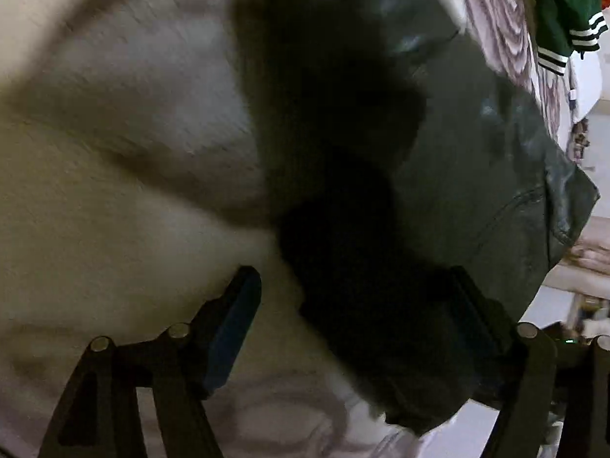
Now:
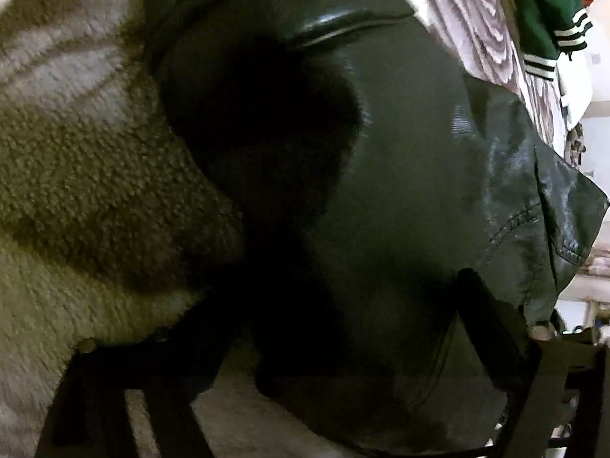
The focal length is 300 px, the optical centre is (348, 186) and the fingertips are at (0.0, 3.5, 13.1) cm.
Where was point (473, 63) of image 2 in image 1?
[493, 54]
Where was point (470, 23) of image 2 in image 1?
[493, 16]
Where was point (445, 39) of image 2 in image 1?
[472, 33]
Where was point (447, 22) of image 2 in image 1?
[475, 16]
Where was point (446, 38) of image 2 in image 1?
[473, 31]
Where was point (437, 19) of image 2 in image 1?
[468, 15]
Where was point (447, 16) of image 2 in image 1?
[475, 10]
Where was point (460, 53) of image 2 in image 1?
[483, 45]
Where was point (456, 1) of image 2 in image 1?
out of view
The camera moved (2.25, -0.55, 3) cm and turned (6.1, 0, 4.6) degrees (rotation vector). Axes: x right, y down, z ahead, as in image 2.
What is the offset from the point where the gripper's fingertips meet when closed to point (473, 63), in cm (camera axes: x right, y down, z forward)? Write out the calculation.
In image 1: (493, 54)
Lens distortion: too large to triangulate
Depth by eye ≈ 23.8 cm
Right of the camera ≈ 11.3 cm
Down from the camera ≈ -11.1 cm
From the fingertips = (right, down, depth) − fingertips = (11.3, -11.1, 23.8) − (0.0, 3.5, 13.1) = (11.3, -14.6, 10.7) cm
Would closing now pinch that exact spot? no
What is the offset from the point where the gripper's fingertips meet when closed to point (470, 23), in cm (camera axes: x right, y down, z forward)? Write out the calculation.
In image 1: (493, 16)
Lens distortion: too large to triangulate
Depth by eye ≈ 24.0 cm
Right of the camera ≈ 11.7 cm
Down from the camera ≈ -15.6 cm
From the fingertips = (right, down, depth) − fingertips = (11.7, -15.6, 24.0) − (0.0, 3.5, 13.1) = (11.7, -19.1, 10.9) cm
Would closing now pinch that exact spot? no
